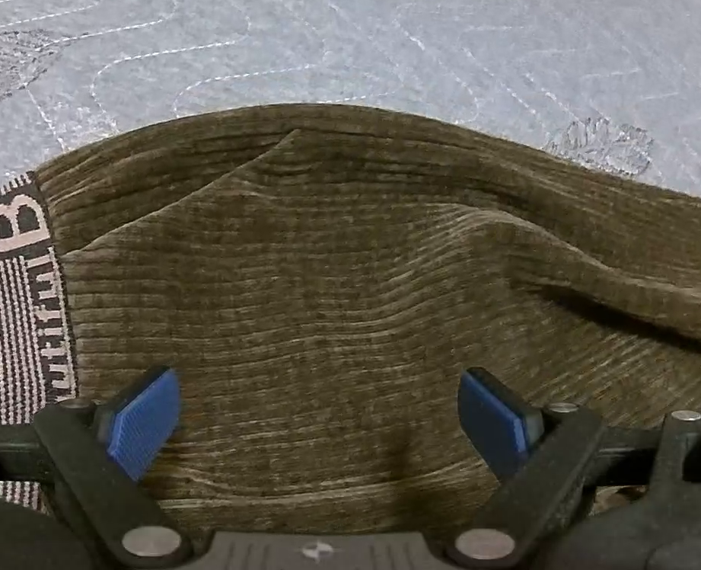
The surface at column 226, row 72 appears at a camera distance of 33 cm.
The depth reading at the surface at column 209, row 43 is 34 cm.
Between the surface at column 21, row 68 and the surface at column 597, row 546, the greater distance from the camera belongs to the surface at column 21, row 68.
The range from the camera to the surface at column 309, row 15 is 38 cm.
